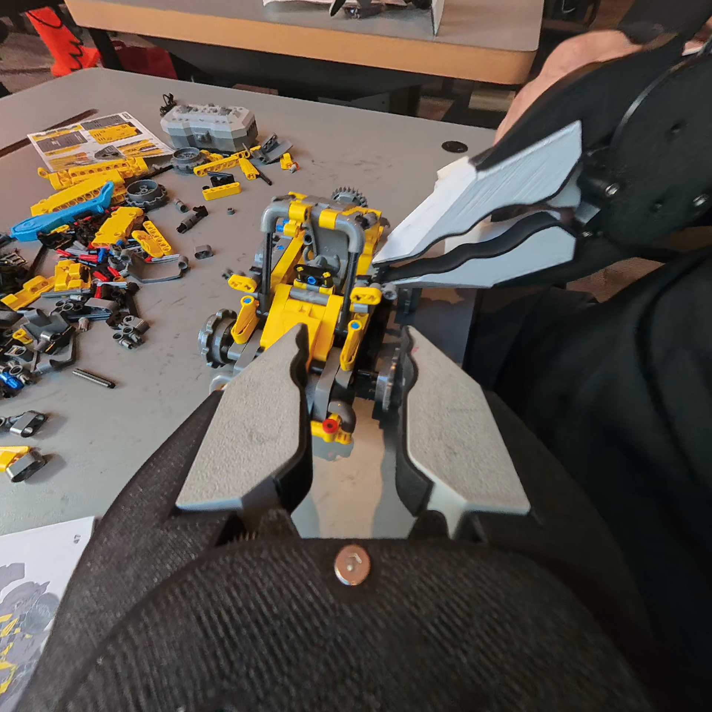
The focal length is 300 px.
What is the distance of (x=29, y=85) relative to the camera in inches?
86.35

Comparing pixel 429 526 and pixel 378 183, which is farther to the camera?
pixel 378 183

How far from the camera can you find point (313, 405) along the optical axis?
15.7 cm

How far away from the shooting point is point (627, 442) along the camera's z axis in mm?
162

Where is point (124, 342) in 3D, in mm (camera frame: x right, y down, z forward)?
(-165, -9, 212)

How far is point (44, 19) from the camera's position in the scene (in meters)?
2.032

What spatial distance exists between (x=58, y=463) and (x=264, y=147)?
0.381 meters

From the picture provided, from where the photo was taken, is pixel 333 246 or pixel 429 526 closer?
pixel 429 526

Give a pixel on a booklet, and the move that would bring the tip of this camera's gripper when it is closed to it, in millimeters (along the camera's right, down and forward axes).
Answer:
[35, 577], offset (-154, 122, -9)

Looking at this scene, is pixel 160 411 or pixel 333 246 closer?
pixel 333 246

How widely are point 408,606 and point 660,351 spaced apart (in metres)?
0.208

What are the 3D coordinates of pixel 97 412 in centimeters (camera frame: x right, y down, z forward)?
(-16.5, 3.6, 19.0)

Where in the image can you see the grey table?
(154, 443)

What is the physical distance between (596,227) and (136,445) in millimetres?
280

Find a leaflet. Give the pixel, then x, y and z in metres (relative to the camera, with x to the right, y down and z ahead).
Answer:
(96, 138), at (-0.343, -0.287, 0.395)

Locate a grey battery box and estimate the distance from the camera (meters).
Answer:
(208, 125), 0.350 meters

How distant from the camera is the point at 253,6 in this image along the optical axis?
472 mm

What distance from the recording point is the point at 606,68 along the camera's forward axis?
10.8 cm

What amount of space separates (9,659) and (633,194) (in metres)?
0.340

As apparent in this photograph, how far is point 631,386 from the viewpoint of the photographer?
0.561 feet

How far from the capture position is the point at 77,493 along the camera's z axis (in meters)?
0.165
